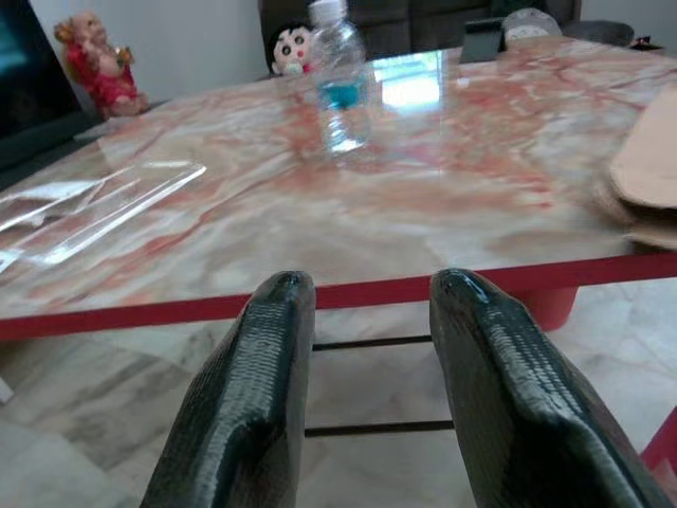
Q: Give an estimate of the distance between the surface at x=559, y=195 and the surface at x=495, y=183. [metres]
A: About 0.048 metres.
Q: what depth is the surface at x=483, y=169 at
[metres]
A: Looks like 0.351 metres.
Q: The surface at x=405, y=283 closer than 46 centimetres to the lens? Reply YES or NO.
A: YES.
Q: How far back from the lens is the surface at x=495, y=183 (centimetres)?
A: Depth: 32.7 centimetres.
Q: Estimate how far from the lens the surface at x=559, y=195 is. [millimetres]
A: Close to 295 millimetres.
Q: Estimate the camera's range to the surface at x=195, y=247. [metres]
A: Its depth is about 0.309 metres.
